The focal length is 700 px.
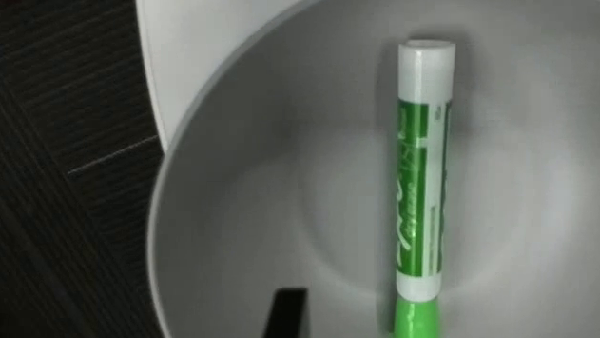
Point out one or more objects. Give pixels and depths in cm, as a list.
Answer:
- green marker (423, 187): 23.6 cm

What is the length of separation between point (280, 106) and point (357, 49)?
3.2cm

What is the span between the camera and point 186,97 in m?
0.252

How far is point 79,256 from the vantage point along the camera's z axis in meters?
1.084

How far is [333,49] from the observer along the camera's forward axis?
22.8 cm

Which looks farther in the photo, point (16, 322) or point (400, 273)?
point (16, 322)

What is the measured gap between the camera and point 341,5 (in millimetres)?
196

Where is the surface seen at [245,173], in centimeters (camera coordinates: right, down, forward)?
(-1.7, 0.2, 23.1)

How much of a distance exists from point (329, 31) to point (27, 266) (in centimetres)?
98.9

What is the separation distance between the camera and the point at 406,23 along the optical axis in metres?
0.232

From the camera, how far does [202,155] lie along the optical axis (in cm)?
20.1

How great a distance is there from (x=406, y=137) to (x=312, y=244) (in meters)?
0.057

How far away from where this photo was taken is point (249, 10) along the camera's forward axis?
244mm

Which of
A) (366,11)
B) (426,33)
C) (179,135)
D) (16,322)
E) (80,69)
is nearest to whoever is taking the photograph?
(179,135)

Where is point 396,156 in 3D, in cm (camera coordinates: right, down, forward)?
(3.6, -0.4, 25.8)

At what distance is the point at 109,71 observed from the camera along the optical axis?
3.275 feet

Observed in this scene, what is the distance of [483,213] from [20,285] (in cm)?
98.4
